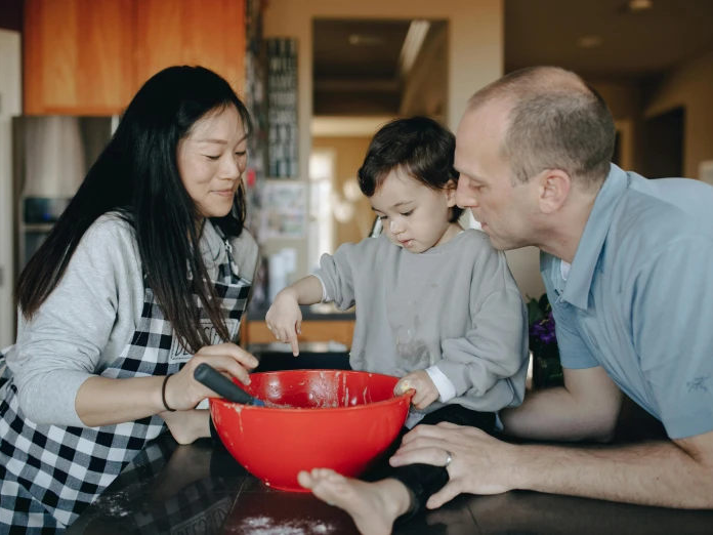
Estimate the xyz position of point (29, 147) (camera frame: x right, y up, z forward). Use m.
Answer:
(-1.55, 0.57, 3.28)

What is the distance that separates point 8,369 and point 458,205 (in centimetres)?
100

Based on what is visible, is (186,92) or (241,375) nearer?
(241,375)

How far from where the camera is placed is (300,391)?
3.98 feet

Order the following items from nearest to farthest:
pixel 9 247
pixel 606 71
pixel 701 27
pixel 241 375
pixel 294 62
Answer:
pixel 241 375 → pixel 9 247 → pixel 294 62 → pixel 701 27 → pixel 606 71

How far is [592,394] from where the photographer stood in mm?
1305

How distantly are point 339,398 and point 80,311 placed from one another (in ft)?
1.56

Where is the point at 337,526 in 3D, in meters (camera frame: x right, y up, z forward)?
(-0.02, -0.33, 0.87)

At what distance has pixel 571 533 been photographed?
0.85 m

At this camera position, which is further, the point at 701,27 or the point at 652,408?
the point at 701,27

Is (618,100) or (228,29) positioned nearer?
(228,29)

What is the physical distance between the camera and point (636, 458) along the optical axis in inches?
39.3

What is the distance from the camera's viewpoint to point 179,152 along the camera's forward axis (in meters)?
1.41

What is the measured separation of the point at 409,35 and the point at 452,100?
2.22 meters

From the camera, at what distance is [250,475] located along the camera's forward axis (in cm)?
105

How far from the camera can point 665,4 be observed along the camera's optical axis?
17.0 ft

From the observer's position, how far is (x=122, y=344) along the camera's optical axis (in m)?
1.30

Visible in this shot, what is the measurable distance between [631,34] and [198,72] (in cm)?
562

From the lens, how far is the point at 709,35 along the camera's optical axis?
20.0 feet

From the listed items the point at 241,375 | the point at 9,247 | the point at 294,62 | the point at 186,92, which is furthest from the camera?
the point at 294,62

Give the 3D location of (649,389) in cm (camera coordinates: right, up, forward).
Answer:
(46, -19, 108)

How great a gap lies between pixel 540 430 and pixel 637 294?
16.9 inches

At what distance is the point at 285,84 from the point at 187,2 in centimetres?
100
